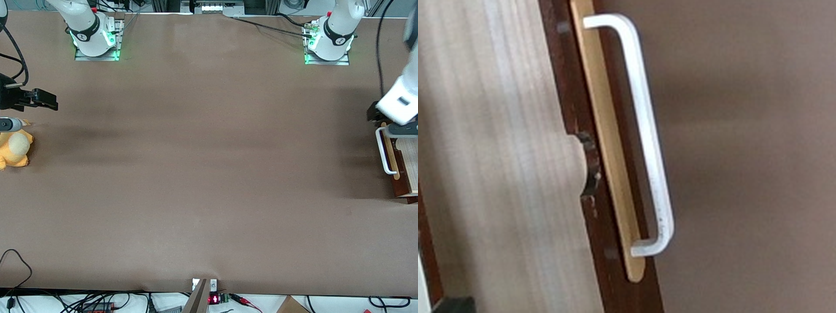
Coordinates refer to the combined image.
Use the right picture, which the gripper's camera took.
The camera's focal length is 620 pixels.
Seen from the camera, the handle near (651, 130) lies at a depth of 408 millimeters.
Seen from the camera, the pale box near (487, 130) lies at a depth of 461 millimeters.
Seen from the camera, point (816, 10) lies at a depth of 483 millimeters.
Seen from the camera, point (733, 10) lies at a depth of 510 millimeters.
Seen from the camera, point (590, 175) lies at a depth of 386 millimeters.
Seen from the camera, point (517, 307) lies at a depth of 508 millimeters.
